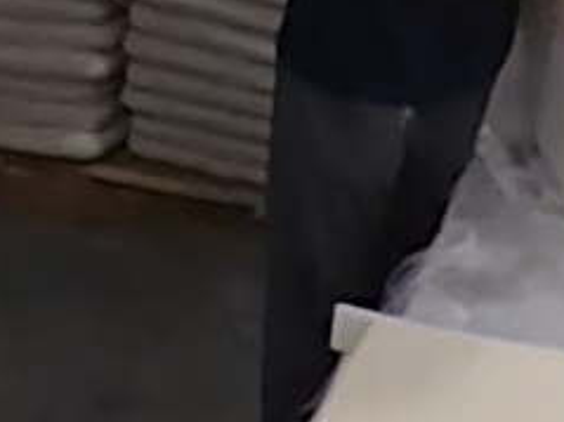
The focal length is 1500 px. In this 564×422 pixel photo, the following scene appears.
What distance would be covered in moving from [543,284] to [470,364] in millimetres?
347

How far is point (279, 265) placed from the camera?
2.194m

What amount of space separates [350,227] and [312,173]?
0.095 metres

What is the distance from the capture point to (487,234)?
1.941m

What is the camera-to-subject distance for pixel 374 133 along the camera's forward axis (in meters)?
2.084

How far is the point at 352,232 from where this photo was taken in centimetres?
211.8

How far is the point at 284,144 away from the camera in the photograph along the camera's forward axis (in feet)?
7.102

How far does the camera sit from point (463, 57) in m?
2.119

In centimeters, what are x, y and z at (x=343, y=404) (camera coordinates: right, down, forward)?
(6.0, 18.7, 144.8)

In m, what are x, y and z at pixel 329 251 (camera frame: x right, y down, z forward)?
(0.067, 0.057, 2.138)

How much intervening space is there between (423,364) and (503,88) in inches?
30.19

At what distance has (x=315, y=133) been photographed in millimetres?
2130

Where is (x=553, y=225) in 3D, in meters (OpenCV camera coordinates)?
(0.358, 0.019, 1.990)

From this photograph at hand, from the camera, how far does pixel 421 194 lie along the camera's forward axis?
2.115 meters

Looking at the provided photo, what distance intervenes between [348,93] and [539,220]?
0.318 m

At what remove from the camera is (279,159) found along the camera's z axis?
2198mm
